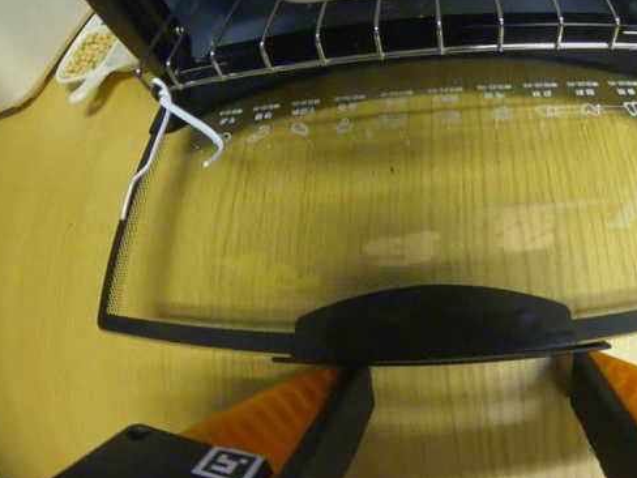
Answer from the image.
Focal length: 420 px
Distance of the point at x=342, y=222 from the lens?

Approximately 19.5 cm.

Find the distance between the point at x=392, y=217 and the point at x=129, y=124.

About 21.9 cm apart.

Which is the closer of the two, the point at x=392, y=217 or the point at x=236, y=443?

That's the point at x=236, y=443.

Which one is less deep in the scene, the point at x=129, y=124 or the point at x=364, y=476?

That's the point at x=364, y=476.

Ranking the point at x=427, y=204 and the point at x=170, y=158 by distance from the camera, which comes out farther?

the point at x=170, y=158

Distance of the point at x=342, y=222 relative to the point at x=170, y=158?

Approximately 12.6 cm.

